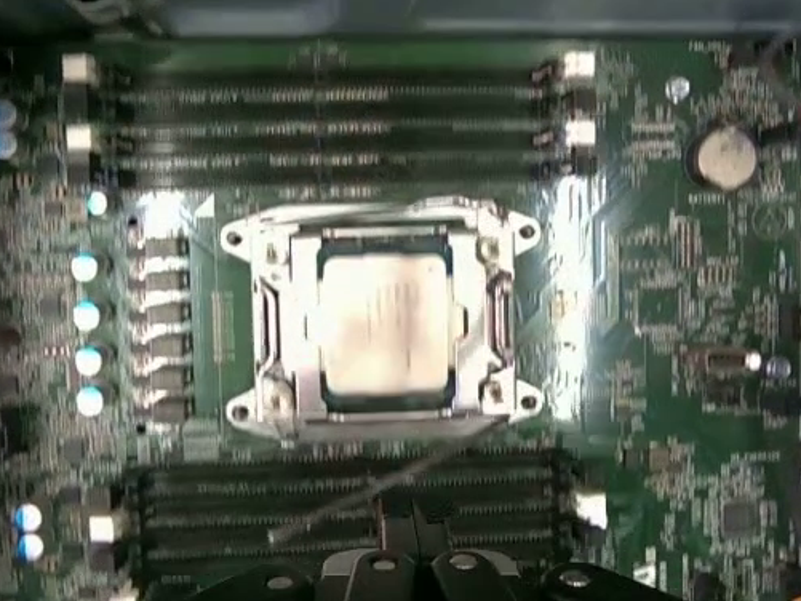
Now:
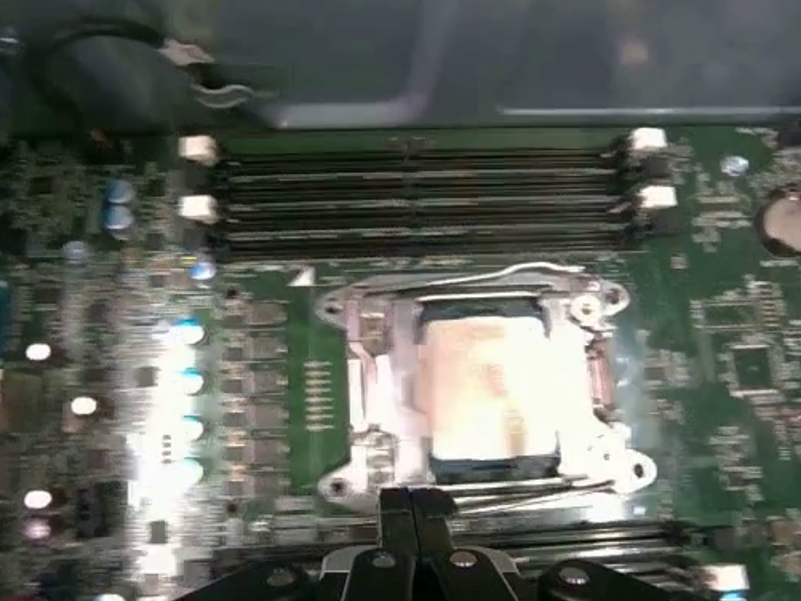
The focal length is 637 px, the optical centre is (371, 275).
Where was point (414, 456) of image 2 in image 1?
[313, 388]
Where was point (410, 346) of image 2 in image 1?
[312, 282]
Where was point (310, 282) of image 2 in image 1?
[214, 211]
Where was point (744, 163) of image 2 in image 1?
[686, 88]
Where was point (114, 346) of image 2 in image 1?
[15, 274]
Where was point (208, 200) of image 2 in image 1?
[96, 128]
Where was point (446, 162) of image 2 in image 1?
[360, 81]
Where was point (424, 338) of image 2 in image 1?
[327, 275]
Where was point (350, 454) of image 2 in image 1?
[253, 384]
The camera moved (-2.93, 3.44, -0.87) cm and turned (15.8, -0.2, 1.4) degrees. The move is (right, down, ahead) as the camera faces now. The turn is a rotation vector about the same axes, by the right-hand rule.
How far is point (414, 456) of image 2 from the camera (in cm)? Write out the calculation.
Match in image 1: (313, 388)
Lens distortion: small
Without the rotation = (313, 388) rotated by (-15.8, 0.2, -1.4) degrees = (315, 585)
Shift in y = 585 - 456 = 129 px
Pixels from centre = 585 - 275 = 310 px
Depth = (focal length × move down - pixels from centre × move ahead) / shift = (637 × 3.44 - 310 × (-0.87)) / 129 = (2191.28 - (-269.7)) / 129 = 2460.98 / 129 = 19.1 cm
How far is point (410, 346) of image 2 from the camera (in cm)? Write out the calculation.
Match in image 1: (312, 282)
Lens distortion: small
Without the rotation = (312, 282) rotated by (-15.8, 0.2, -1.4) degrees = (314, 464)
Shift in y = 464 - 346 = 118 px
Pixels from centre = 464 - 275 = 189 px
Depth = (focal length × move down - pixels from centre × move ahead) / shift = (637 × 3.44 - 189 × (-0.87)) / 118 = (2191.28 - (-164.43)) / 118 = 2355.71 / 118 = 20.0 cm
